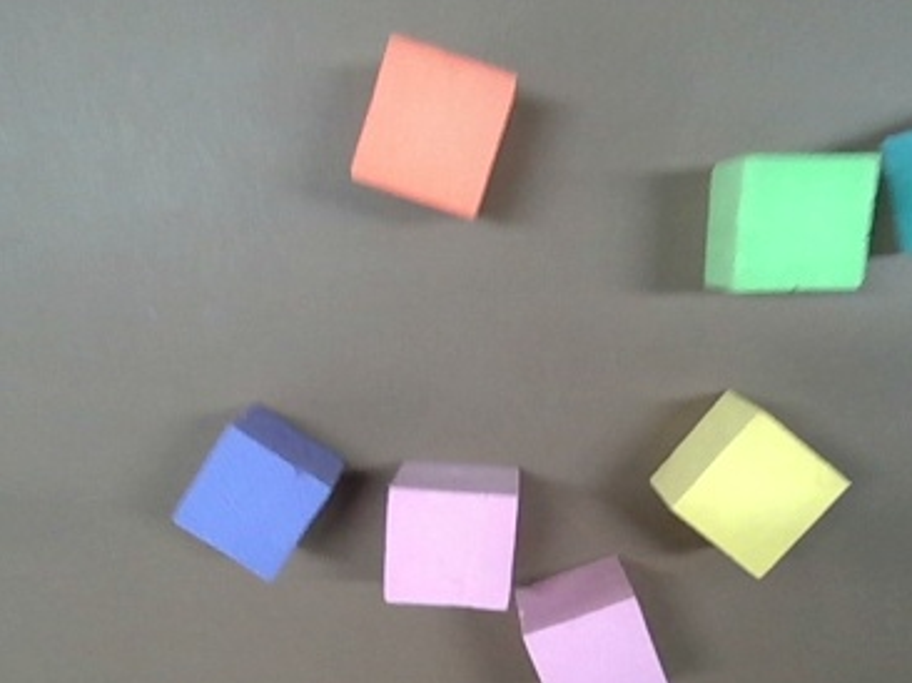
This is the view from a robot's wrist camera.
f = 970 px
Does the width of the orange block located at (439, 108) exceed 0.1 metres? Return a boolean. False
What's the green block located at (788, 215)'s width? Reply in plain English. 0.07 metres wide.
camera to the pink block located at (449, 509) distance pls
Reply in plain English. The depth is 0.48 metres.
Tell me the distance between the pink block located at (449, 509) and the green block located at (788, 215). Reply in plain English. Just about 0.21 metres.
